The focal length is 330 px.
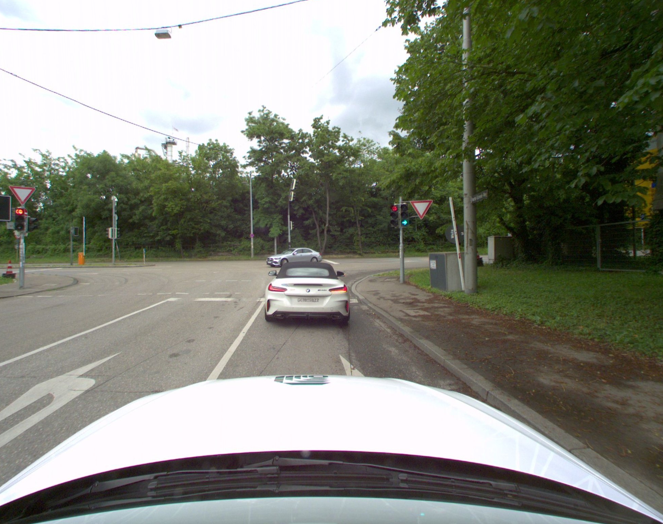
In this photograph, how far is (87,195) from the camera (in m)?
35.4

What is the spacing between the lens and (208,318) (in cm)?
734

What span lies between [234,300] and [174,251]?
32.0 m

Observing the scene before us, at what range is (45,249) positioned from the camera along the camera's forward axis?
36.0m

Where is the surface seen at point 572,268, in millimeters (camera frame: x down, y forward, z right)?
(251, 15123, 9995)

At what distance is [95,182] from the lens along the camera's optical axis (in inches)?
1323

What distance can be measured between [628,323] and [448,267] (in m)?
5.02

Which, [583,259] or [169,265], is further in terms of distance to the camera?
[169,265]

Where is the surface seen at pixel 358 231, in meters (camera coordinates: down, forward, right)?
(-3.61, 38.94, 2.83)

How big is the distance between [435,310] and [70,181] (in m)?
49.6

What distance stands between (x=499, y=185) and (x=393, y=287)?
8198mm

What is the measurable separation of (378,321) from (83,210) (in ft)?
129

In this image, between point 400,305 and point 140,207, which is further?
point 140,207

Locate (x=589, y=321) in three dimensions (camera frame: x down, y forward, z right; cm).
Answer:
(98, 615, 431)

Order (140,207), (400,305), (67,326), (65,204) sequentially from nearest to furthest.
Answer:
(67,326)
(400,305)
(140,207)
(65,204)

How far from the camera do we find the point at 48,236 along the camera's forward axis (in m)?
37.3

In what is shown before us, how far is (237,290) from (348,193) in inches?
1244

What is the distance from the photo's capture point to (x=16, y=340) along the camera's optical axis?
5255 mm

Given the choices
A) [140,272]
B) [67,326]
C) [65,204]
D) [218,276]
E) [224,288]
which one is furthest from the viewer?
[65,204]

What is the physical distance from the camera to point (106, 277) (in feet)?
58.2

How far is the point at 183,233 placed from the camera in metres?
35.6

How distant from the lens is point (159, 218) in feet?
118

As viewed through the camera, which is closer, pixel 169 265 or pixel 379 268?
pixel 379 268
